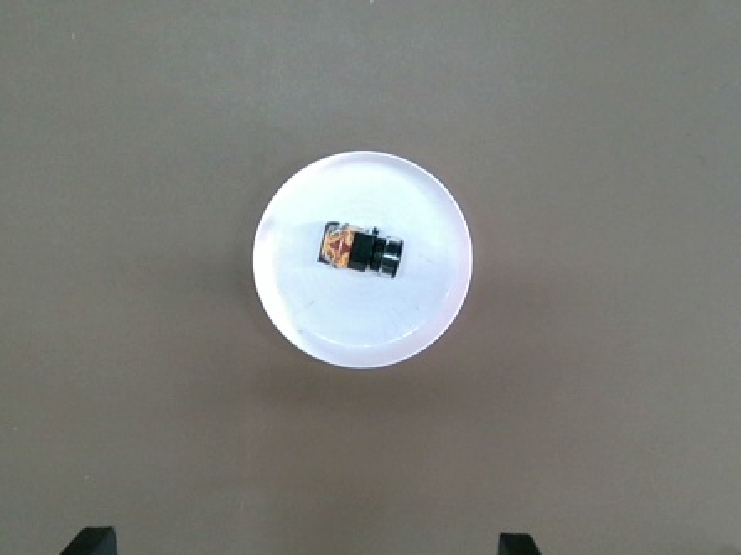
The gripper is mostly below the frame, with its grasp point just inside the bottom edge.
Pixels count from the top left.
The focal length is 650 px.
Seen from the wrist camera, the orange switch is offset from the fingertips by 1.7 cm right.
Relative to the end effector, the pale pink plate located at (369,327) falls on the right.
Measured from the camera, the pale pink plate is 57.9 cm away.
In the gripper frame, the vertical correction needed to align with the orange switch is 6.7 cm up.
